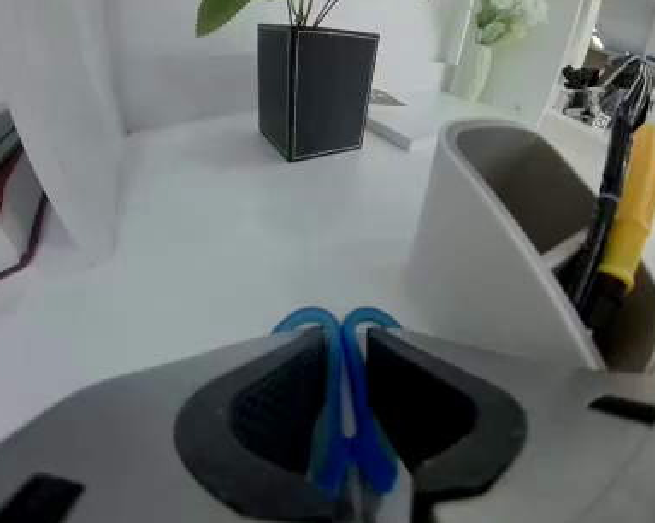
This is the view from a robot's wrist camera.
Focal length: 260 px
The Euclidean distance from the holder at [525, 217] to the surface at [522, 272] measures 9.5 cm.
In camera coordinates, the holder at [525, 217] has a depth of 13.5 cm.
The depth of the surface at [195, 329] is 12.6 cm.
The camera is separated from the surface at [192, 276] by 14.5 cm.
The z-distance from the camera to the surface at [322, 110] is 20.3 cm.
